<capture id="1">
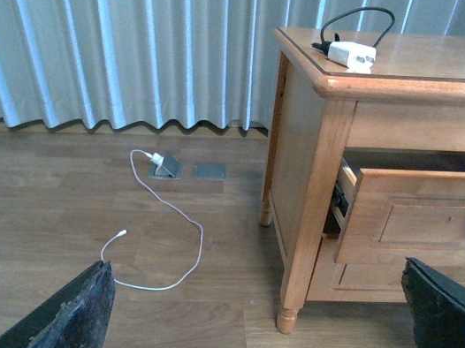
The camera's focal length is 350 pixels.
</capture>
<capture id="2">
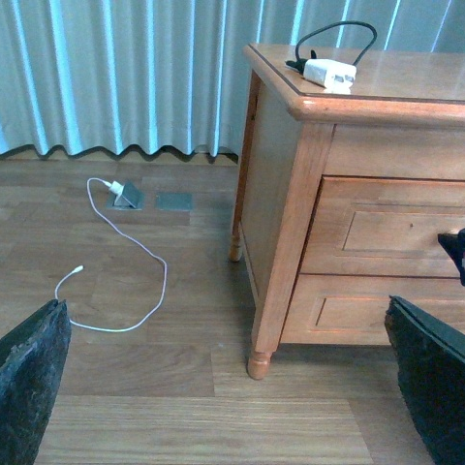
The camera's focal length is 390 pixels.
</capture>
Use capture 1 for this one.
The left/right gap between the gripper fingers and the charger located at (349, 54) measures 150 millimeters right.
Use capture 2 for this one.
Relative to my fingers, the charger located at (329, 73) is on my right.
